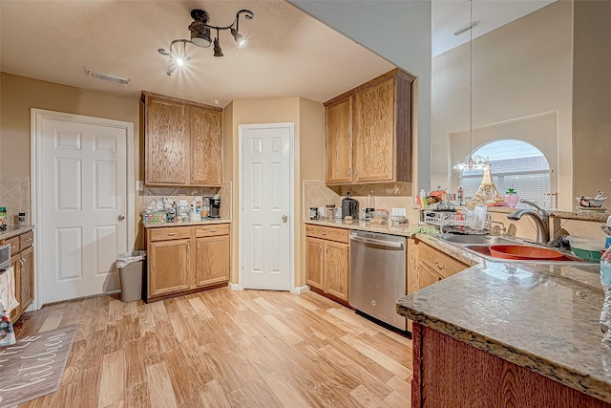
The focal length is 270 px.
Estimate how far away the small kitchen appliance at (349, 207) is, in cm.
352.0
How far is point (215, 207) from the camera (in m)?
3.727
